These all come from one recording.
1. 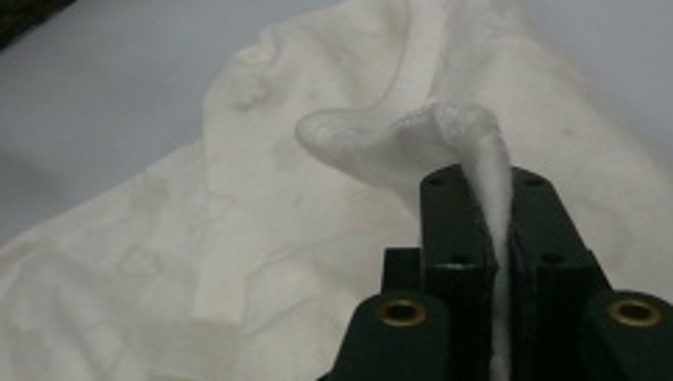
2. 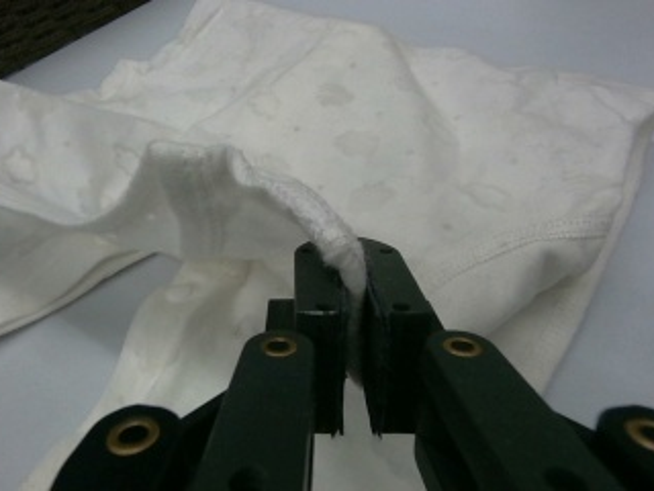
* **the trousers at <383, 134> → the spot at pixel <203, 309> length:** 9.6 cm
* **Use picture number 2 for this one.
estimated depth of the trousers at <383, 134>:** 17.6 cm
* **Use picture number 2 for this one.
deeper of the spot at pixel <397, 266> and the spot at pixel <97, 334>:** the spot at pixel <97, 334>
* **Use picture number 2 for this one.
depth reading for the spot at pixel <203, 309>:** 14.7 cm
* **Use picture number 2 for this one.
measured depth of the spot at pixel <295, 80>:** 21.4 cm
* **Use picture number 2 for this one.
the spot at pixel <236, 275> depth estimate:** 15.8 cm
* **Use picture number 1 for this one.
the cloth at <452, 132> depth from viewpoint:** 11.5 cm
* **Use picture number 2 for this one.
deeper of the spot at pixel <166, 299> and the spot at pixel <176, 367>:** the spot at pixel <166, 299>
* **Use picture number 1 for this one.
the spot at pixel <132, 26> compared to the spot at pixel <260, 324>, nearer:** the spot at pixel <260, 324>
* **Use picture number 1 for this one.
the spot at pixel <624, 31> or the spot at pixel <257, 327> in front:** the spot at pixel <257, 327>
